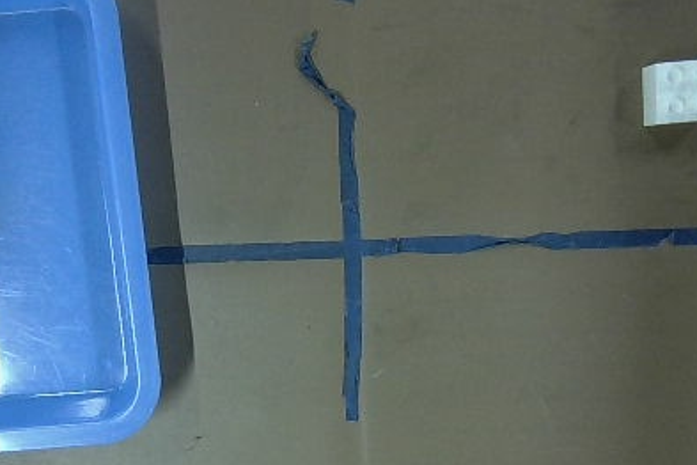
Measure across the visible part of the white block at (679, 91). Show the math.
Physical size ≈ 3.1 cm
Edges: (678, 62), (681, 122)
Size in pixels = √((681 - 678)² + (122 - 62)²) = 60 px
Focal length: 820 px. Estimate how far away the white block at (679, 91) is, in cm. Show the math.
Depth = focal length · physical size / size in pixels = 820 · 3.1 / 60 = 42.4 cm
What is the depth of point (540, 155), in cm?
45.8
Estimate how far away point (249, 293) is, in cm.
47.5
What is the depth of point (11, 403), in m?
0.489
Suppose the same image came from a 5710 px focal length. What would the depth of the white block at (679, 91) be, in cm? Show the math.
Depth = focal length · physical size / size in pixels = 5710 · 3.1 / 60 = 295.0 cm
